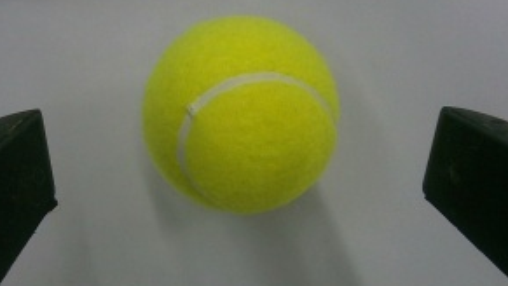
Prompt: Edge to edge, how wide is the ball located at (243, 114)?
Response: 0.062 metres

